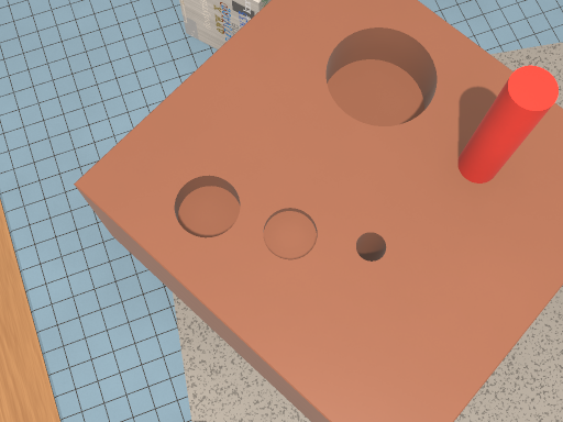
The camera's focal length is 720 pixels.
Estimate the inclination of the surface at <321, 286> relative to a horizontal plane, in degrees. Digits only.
0
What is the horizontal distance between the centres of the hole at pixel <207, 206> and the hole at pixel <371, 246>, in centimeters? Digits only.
7.0
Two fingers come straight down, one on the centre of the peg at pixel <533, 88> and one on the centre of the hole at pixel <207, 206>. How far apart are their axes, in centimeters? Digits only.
11.6
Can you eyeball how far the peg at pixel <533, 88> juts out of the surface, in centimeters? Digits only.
6.9
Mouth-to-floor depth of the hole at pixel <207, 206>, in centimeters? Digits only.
1.3
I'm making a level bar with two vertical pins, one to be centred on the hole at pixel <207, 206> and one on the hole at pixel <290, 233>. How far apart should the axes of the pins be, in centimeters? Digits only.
3.6
